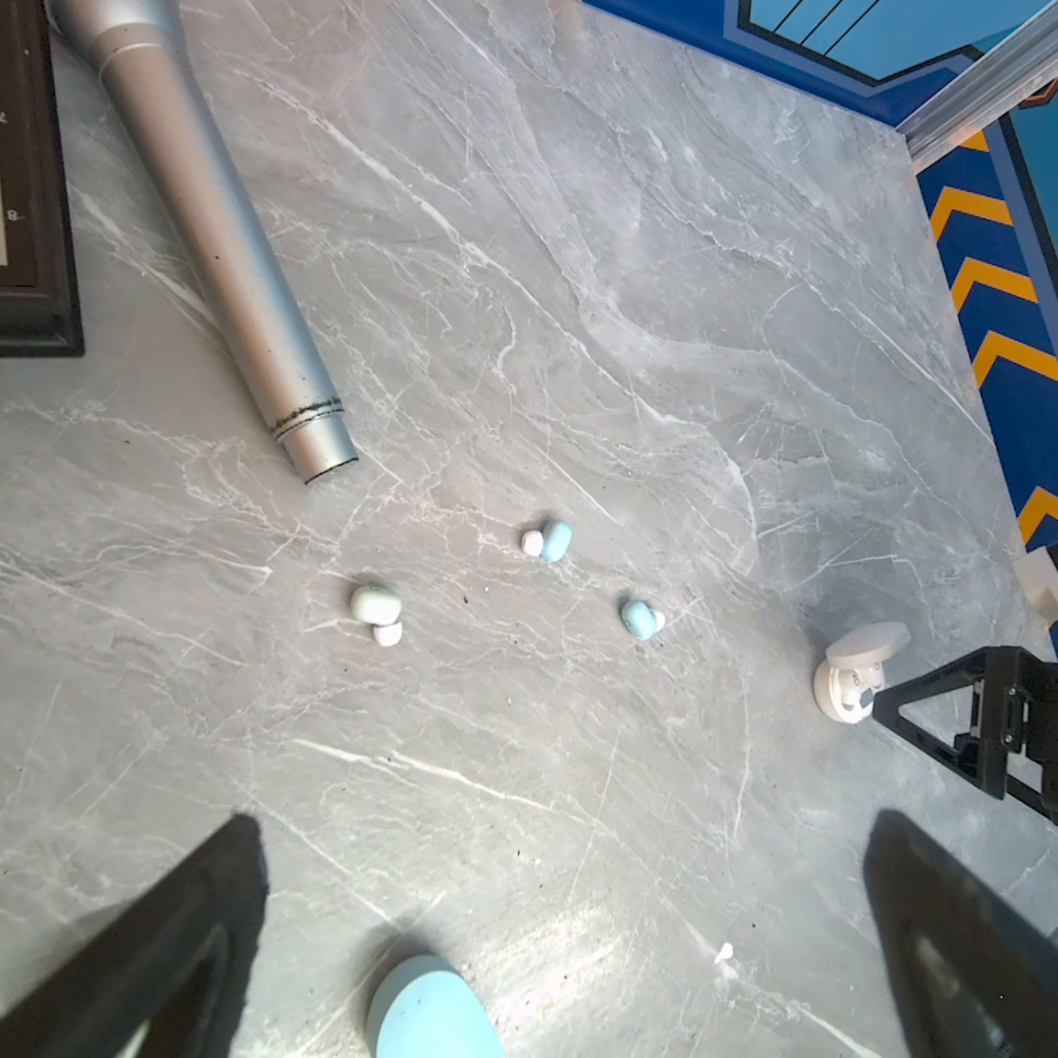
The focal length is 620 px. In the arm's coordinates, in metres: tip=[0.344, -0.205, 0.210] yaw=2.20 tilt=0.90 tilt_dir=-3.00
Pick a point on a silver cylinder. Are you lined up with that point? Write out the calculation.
Silver cylinder: pixel (204, 215)
Where the gripper would land if lowered vertically: (319, 759)
Gap right in the image ≈ -0.071 m
Gap up in the image ≈ 0.198 m
Image right, in the arm's axes = (cos(yaw), sin(yaw)) = (cos(2.20), sin(2.20)) = (-0.589, 0.808)
Image up, in the arm's axes = (-sin(yaw), cos(yaw)) = (-0.808, -0.589)
Move = gap right · image right + gap up · image up = -0.071 · (-0.589, 0.808) + 0.198 · (-0.808, -0.589) = (-0.118, -0.174) m
Target = tip + move = (0.344, -0.205) + (-0.118, -0.174) = (0.226, -0.379) m
Distance to move = √((-0.118)² + (-0.174)²) = 0.210 m
Lined up (within 0.02 m)? 0.210 ≥ 0.02, so no
